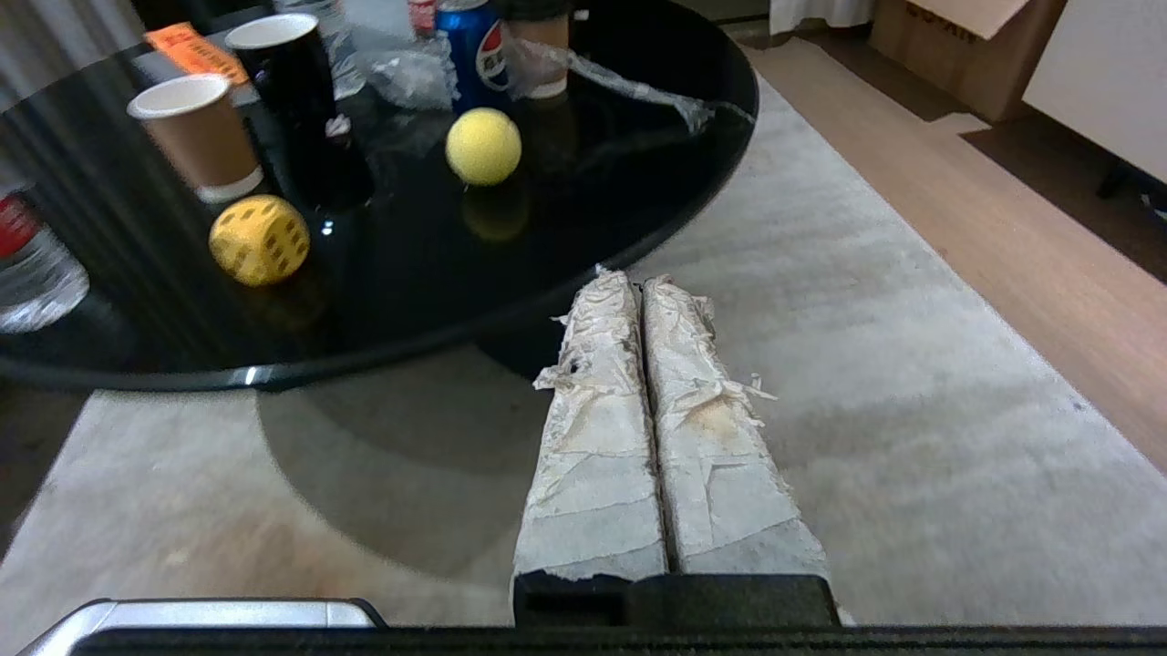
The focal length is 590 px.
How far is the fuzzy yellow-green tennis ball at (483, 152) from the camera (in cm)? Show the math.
Actual span ≈ 6.6 cm
Endpoints: (483, 108), (483, 185)
Apparent span = 185 - 108 = 77 px
Distance from the camera = focal length * actual span / apparent span = 590 * 6.6 / 77 = 50.6 cm
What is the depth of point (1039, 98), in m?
1.205
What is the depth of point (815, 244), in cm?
111.9
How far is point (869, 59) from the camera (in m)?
1.647
